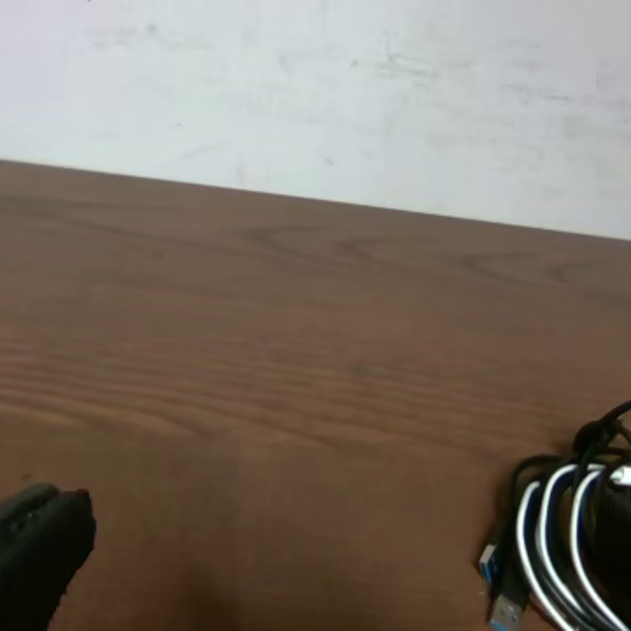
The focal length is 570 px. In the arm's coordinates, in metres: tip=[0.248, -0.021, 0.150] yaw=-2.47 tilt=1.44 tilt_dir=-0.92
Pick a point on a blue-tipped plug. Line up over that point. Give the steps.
Blue-tipped plug: pixel (500, 584)
Where the gripper would land: below the picture
Gap right in the picture ≈ 0.099 m
Gap up in the picture ≈ 0.092 m
Picture right, in the arm's axes = (cos(yaw), sin(yaw)) = (cos(-2.47), sin(-2.47)) = (-0.783, -0.622)
Picture up, in the arm's axes = (-sin(yaw), cos(yaw)) = (0.622, -0.783)
Move = gap right × picture right + gap up × picture up = 0.099 × (-0.783, -0.622) + 0.092 × (0.622, -0.783) = (-0.020, -0.134) m
Target = tip + move = (0.248, -0.021) + (-0.020, -0.134) = (0.228, -0.155) m
Distance to move = √((-0.020)² + (-0.134)²) = 0.135 m
Lined up to begin with (within 0.02 m)? 0.135 ≥ 0.02, so no
